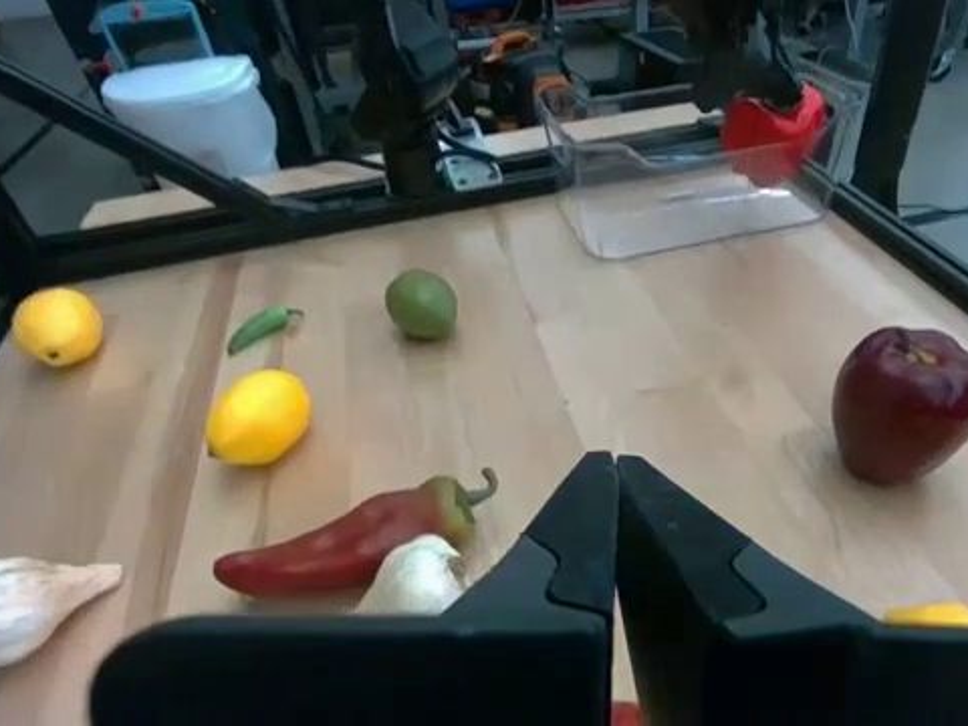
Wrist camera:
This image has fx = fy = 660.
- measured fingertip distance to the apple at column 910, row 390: 0.259 meters
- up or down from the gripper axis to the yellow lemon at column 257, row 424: down
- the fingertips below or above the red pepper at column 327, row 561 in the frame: above
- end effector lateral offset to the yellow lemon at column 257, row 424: 0.187 meters to the left
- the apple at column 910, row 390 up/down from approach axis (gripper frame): 0.066 meters down
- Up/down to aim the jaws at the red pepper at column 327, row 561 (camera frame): down
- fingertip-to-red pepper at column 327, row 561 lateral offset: 0.123 meters to the left
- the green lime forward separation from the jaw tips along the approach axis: 0.364 meters
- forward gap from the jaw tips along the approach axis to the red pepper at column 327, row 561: 0.165 meters
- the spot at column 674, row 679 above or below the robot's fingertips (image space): below
